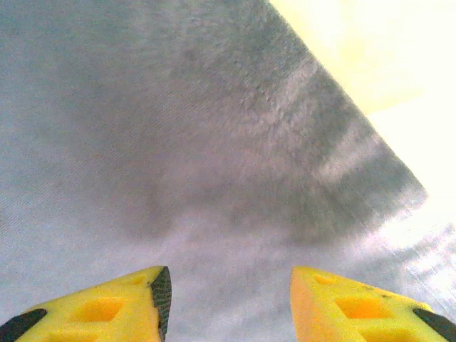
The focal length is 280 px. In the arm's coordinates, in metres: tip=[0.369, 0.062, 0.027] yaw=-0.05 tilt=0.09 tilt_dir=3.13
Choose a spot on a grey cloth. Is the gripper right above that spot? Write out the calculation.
Grey cloth: pixel (178, 135)
Where the gripper would land: (233, 247)
Offset right in the image: about -0.017 m
Offset up in the image: about 0.044 m
Image right, in the arm's axes = (cos(yaw), sin(yaw)) = (cos(-0.05), sin(-0.05)) = (0.999, -0.050)
Image up, in the arm's axes = (-sin(yaw), cos(yaw)) = (0.050, 0.999)
Move = offset right * image right + offset up * image up = -0.017 * (0.999, -0.050) + 0.044 * (0.050, 0.999) = (-0.015, 0.045) m
Target = tip + move = (0.369, 0.062) + (-0.015, 0.045) = (0.354, 0.107) m
Length of the move = sqrt((-0.015)^2 + 0.045^2) = 0.047 m
Lined up (within 0.02 m)? 0.047 >= 0.02, so no
